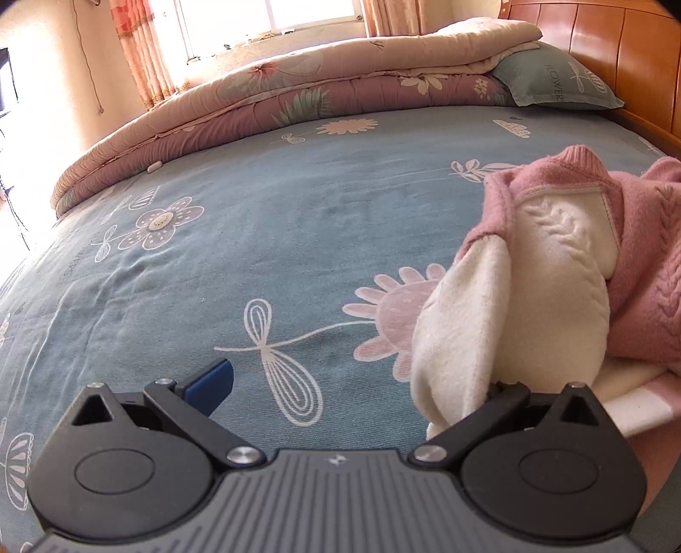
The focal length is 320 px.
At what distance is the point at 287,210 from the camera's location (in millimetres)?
425

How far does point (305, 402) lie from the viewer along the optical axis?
0.713ft

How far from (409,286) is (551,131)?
0.632m

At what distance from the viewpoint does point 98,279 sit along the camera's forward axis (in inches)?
15.64

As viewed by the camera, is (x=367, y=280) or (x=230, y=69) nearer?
(x=367, y=280)

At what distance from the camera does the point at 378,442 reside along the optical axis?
0.188 m

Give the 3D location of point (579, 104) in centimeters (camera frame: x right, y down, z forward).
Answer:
(72.3, -54.5, 61.5)

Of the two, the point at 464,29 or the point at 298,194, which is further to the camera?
the point at 464,29

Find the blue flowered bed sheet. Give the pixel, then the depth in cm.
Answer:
(264, 238), 38.2 cm

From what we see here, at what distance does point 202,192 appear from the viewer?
549 mm

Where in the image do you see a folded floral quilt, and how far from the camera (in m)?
[323,89], 0.765 m

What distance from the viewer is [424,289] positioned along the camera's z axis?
0.280 m

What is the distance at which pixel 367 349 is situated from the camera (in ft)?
0.795

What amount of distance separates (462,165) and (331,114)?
499 millimetres

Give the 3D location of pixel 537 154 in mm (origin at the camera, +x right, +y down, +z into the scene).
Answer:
(368, -245, 461)

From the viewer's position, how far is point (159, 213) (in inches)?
20.87

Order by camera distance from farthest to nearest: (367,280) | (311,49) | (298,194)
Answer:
1. (311,49)
2. (298,194)
3. (367,280)

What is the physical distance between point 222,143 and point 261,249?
64.3 cm

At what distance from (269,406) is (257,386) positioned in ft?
0.069
